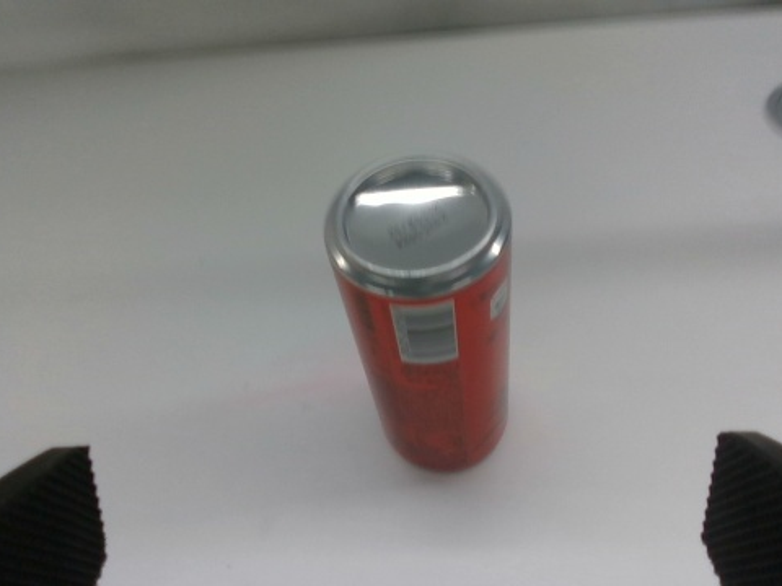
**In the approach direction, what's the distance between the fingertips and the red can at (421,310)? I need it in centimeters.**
10.3 centimeters

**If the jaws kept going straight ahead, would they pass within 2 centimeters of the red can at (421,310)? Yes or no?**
Yes

